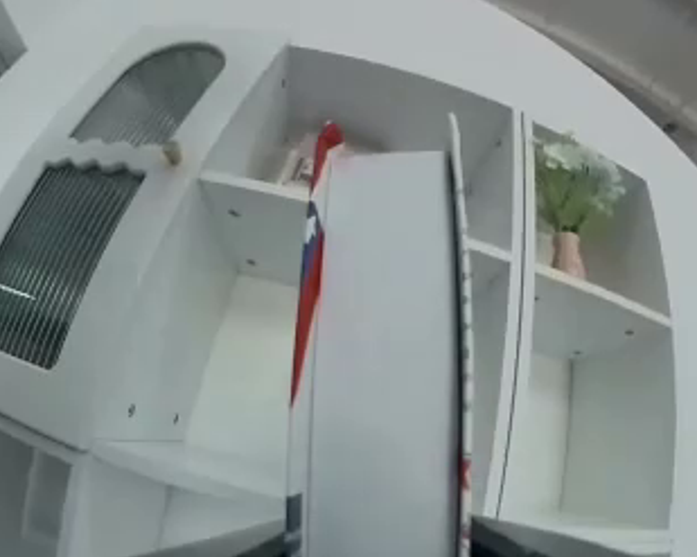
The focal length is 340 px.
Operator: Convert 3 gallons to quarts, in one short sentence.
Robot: 3 gallons is 12 quarts.
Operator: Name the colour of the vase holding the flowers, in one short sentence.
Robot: The vase is pink.
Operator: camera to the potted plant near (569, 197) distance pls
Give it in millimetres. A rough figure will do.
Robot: 479 millimetres
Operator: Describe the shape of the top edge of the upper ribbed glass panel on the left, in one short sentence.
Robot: Its top edge is a rounded arch.
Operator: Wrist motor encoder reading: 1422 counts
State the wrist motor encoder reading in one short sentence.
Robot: The wrist motor encoder reads 1422 counts.
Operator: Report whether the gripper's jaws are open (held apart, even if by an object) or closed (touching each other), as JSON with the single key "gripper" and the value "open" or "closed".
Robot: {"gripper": "open"}
